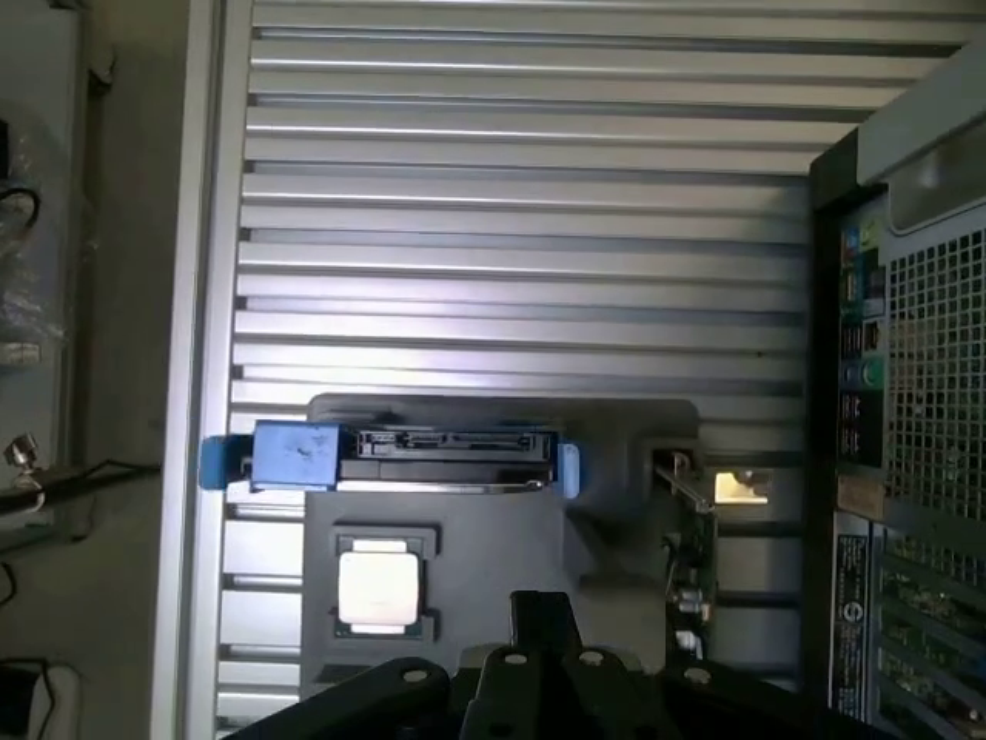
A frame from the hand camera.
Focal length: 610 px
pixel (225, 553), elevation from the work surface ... 0mm
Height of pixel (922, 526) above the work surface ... 88mm
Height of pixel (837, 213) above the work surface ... 25mm
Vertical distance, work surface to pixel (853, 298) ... 35mm
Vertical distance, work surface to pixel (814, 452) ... 18mm
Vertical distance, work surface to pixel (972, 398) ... 112mm
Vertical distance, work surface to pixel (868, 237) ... 46mm
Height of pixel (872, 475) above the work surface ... 52mm
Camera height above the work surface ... 346mm
